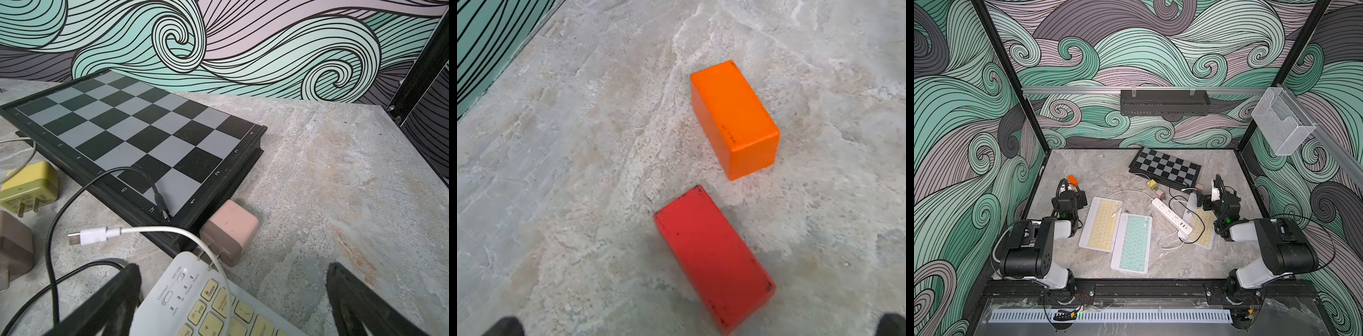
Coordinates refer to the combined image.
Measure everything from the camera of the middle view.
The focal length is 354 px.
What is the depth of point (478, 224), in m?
0.200
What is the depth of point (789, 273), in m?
0.171
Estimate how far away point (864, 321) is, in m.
0.158
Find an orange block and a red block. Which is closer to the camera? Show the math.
Orange block: pixel (734, 118), depth ≈ 19.3 cm
Red block: pixel (712, 257), depth ≈ 16.5 cm
Depths: 16.5 < 19.3
Closer to the camera: red block
